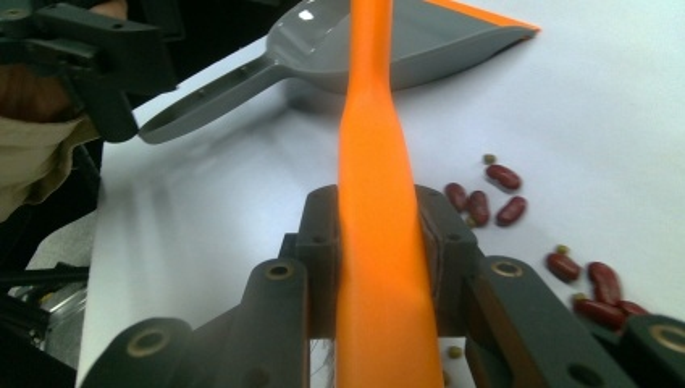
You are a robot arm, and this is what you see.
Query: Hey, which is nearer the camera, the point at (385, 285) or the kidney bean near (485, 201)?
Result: The point at (385, 285)
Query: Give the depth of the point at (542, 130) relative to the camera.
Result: Approx. 17.2 cm
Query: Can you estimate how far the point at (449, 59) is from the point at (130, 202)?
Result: Approx. 24.3 cm
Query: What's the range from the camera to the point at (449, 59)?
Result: Approx. 20.9 cm
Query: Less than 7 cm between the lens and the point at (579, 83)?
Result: Nope
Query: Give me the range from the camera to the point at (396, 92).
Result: Approx. 23.2 cm
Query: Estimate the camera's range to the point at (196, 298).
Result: Approx. 17.8 cm
